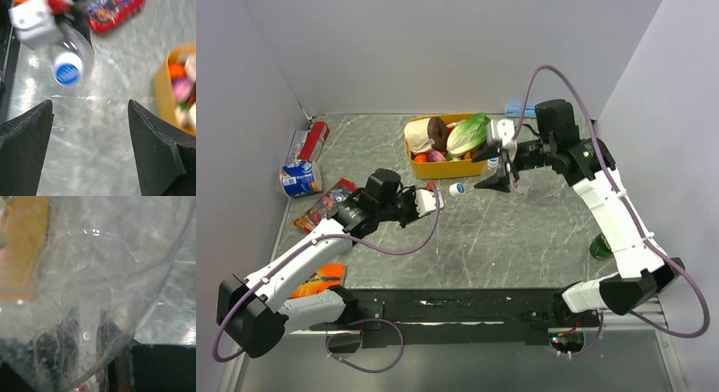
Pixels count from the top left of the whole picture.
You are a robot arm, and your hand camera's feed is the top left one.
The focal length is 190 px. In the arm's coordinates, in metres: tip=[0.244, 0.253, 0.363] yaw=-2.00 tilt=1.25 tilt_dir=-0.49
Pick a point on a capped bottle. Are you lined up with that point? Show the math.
Capped bottle: pixel (68, 70)
Going straight down, the gripper lands at: (70, 139)
Gap right in the image ≈ -0.017 m
Gap up in the image ≈ 0.042 m
Image right, in the arm's axes = (cos(yaw), sin(yaw)) = (cos(-2.00), sin(-2.00)) = (-0.416, -0.909)
Image up, in the arm's axes = (-sin(yaw), cos(yaw)) = (0.909, -0.416)
Move = gap right × image right + gap up × image up = -0.017 × (-0.416, -0.909) + 0.042 × (0.909, -0.416) = (0.045, -0.002) m
Target = tip + move = (0.244, 0.253) + (0.045, -0.002) = (0.289, 0.251) m
Distance to move = √(0.045² + (-0.002)²) = 0.045 m
Lined up (within 0.02 m)? 0.045 ≥ 0.02, so no
